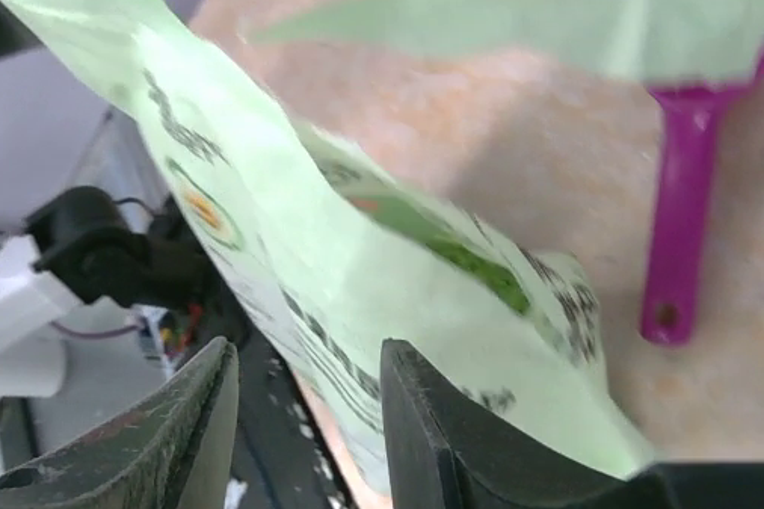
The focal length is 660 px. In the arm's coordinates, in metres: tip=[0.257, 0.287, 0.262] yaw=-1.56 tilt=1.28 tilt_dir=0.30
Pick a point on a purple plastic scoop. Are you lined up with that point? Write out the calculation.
Purple plastic scoop: at (695, 104)
Spot straight below the gripper: (657, 409)
Offset right in the picture ≈ 0.049 m
Offset up in the picture ≈ 0.129 m
Picture right, in the arm's axes = (cos(yaw), sin(yaw)) = (cos(-1.56), sin(-1.56)) = (0.011, -1.000)
Picture up, in the arm's axes = (-sin(yaw), cos(yaw)) = (1.000, 0.011)
Move = offset right × picture right + offset up × picture up = 0.049 × (0.011, -1.000) + 0.129 × (1.000, 0.011) = (0.130, -0.048) m
New position = tip + move = (0.257, 0.287) + (0.130, -0.048) = (0.387, 0.239) m
Distance to move = √(0.130² + (-0.048)²) = 0.139 m
Lined up (within 0.02 m)? 0.139 ≥ 0.02, so no
